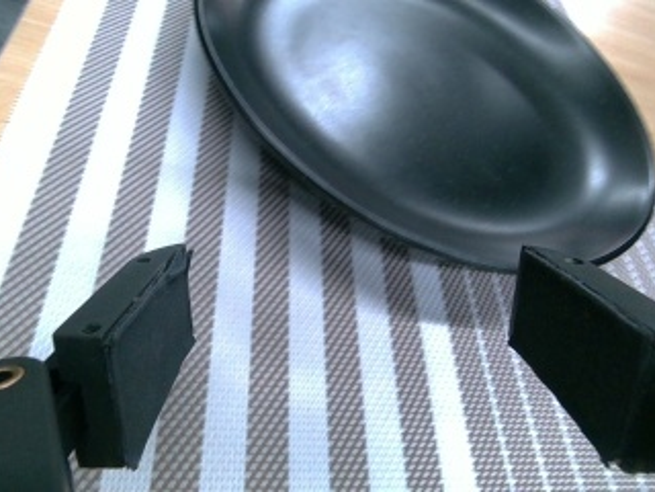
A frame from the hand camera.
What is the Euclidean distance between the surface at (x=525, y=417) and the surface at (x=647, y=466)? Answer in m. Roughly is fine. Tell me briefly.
They're about 0.08m apart.
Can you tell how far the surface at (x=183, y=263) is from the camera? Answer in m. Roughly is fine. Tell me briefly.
0.09m, roughly.
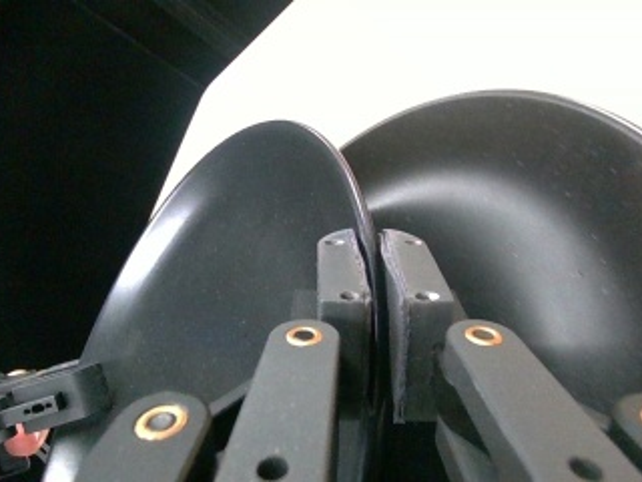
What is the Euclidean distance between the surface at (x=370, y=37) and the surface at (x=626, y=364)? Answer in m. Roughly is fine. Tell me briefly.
They're about 0.29m apart.
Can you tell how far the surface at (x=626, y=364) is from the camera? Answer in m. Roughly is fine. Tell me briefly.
0.10m, roughly.
